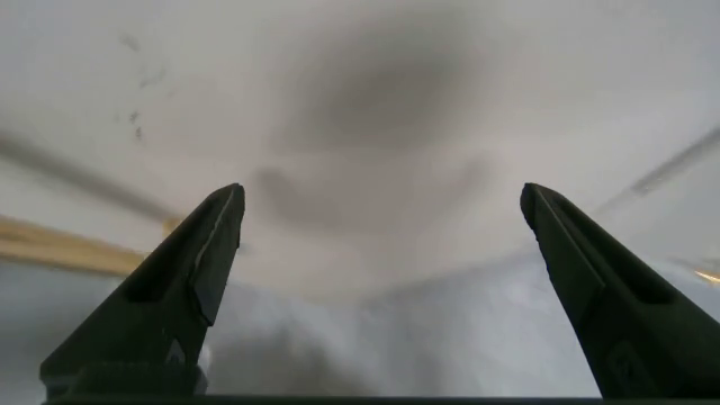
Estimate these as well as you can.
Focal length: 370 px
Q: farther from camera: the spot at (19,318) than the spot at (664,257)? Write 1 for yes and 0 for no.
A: 1
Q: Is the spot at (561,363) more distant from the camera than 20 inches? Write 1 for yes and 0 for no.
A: 1
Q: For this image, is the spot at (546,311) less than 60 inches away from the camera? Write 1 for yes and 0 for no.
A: 1
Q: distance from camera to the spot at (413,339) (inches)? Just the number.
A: 26.4
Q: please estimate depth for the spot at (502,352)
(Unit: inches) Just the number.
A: 25.0
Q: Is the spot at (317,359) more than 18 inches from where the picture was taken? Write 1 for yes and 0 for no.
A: 1
